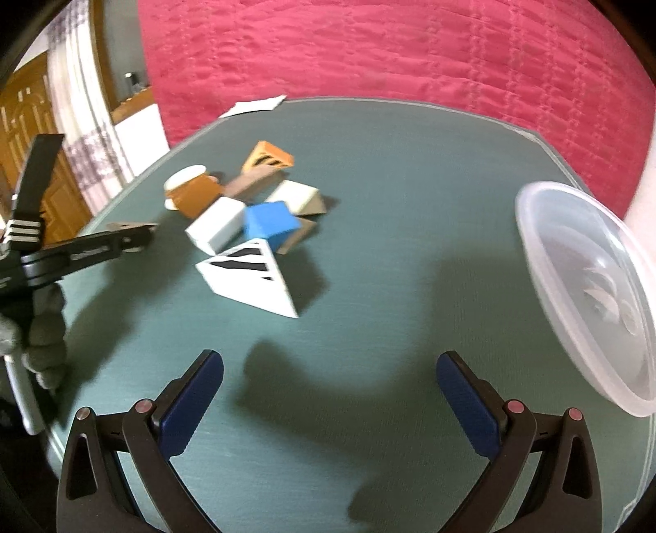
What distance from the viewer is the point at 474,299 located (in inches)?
5.33

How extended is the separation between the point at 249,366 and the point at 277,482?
62 mm

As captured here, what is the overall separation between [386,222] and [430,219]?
0.04 m

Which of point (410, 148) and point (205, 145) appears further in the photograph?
point (205, 145)

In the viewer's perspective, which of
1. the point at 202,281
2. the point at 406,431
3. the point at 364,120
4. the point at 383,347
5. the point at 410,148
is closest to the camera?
the point at 406,431

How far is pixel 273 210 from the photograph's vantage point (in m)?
0.16

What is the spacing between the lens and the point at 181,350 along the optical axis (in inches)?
5.10

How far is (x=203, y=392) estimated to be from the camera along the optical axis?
86mm

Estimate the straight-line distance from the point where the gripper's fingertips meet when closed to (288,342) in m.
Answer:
0.02

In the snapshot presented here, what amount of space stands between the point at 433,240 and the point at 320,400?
0.426 feet

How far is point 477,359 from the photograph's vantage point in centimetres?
11.2

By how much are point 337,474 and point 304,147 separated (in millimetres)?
323

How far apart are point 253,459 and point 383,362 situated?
0.263 ft

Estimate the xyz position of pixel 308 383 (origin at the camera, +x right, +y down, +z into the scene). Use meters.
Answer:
(-0.010, 0.052, 0.115)

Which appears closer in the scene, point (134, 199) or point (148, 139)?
point (134, 199)

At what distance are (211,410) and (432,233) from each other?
183mm

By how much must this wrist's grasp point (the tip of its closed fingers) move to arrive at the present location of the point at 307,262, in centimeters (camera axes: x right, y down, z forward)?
(-1.5, -4.6, 3.6)

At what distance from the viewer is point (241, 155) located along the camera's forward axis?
0.986 feet

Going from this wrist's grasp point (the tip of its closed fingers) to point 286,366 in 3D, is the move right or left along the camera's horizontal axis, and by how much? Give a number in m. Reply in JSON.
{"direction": "left", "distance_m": 0.022}

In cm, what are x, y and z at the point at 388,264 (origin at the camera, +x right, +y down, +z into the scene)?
(3.8, -0.8, 15.8)

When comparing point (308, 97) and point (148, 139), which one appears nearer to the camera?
point (308, 97)

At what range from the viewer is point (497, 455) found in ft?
0.14

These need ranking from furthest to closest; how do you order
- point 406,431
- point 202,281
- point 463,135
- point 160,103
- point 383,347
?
point 160,103 > point 463,135 > point 202,281 > point 383,347 > point 406,431

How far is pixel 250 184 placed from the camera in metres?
0.21

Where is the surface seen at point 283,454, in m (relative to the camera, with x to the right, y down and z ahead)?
(-0.020, 0.081, 0.093)

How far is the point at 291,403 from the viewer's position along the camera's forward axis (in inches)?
4.29

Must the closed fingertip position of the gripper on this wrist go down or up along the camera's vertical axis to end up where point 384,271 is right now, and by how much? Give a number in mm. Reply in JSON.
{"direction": "up", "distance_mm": 40}
